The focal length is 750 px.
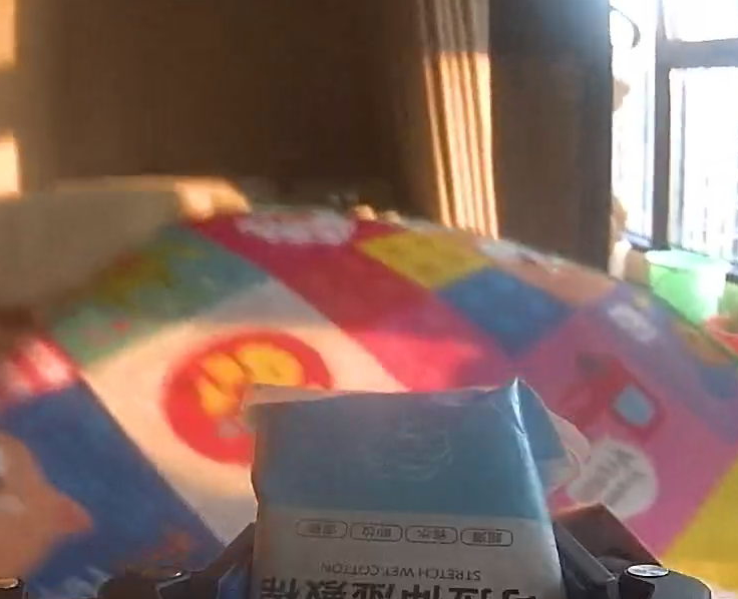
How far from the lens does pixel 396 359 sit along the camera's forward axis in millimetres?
599

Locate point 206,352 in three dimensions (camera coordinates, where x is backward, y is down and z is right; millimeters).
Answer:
(-579, 40, -128)

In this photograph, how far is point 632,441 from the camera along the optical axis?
58.1cm

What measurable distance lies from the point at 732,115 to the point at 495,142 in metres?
2.14

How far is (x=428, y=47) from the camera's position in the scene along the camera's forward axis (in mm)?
1049

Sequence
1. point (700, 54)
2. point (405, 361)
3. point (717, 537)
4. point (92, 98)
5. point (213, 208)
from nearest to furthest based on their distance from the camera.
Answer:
point (717, 537) < point (405, 361) < point (213, 208) < point (92, 98) < point (700, 54)

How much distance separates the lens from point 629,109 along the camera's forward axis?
3.42 metres

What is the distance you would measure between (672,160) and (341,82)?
2301 mm

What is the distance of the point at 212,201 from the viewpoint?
1185 mm

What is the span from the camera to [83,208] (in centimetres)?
118.2

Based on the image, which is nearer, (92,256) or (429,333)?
(429,333)

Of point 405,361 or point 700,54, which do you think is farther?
point 700,54

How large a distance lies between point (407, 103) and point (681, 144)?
2491 mm

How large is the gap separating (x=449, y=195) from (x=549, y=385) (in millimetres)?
543

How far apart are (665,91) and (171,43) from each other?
257.9 centimetres

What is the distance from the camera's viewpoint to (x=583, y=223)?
4.237 feet

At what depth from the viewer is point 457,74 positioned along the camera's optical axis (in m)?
1.08

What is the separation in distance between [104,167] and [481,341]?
0.99 meters

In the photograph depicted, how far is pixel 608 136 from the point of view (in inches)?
50.14

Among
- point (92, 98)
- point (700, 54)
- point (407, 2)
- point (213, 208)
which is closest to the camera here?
point (407, 2)

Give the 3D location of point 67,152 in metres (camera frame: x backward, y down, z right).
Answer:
(-1.339, -0.287, -0.576)

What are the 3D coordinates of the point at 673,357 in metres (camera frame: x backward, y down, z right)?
(-0.657, 0.051, 0.282)

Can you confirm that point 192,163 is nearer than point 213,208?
No
